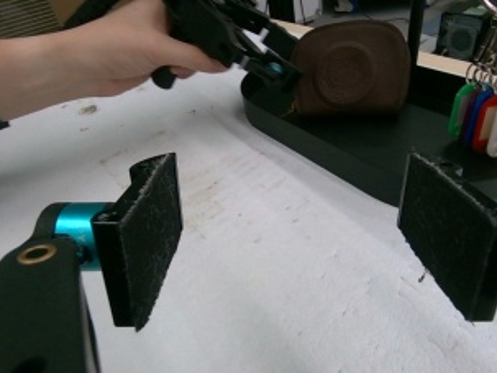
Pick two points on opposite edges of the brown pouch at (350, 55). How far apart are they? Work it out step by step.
Real span ≈ 8.0 cm
Edges: (350, 22), (352, 114)
Span in the image = √((352 - 350)² + (114 - 22)²) = 92 px
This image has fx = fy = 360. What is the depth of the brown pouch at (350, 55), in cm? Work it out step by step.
Depth = focal length × real span / span in the image = 360 × 8.0 / 92 = 31.3 cm
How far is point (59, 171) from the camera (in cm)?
36.7
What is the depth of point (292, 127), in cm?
31.0
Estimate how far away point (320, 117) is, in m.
0.358
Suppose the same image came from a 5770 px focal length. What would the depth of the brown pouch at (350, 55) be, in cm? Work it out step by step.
Depth = focal length × real span / span in the image = 5770 × 8.0 / 92 = 501.7 cm
